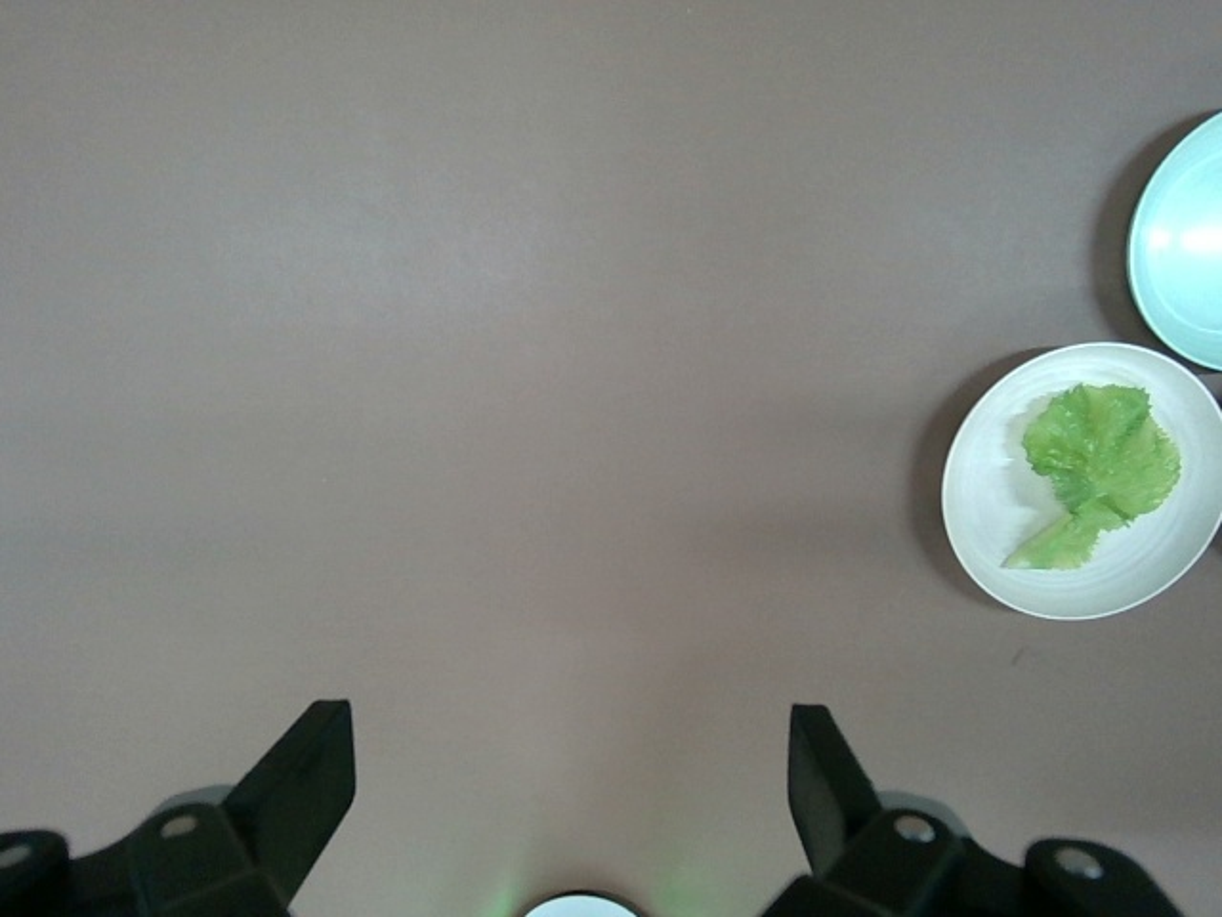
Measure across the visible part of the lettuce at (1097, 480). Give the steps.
Physical size: about 14.6 cm
Edges: (1086, 562), (1111, 384)
Size in the image = sqrt((1111 - 1086)^2 + (562 - 384)^2) = 180 px
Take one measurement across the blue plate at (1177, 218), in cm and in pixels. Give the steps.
Physical size: about 14.9 cm
Edges: (1175, 148), (1175, 350)
Size in the image = 350 - 148 = 202 px
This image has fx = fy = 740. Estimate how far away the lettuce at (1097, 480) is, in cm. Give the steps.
Distance = focal length * physical size / size in the image = 740 * 14.6 / 180 = 60.0 cm
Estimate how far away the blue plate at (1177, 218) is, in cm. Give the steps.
Distance = focal length * physical size / size in the image = 740 * 14.9 / 202 = 54.6 cm
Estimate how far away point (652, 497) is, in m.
0.63
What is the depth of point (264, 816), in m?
0.12
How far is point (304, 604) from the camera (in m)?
0.66
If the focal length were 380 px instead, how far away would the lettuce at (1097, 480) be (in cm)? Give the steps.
Distance = focal length * physical size / size in the image = 380 * 14.6 / 180 = 30.8 cm
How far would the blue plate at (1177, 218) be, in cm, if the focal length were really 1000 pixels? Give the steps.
Distance = focal length * physical size / size in the image = 1000 * 14.9 / 202 = 73.8 cm
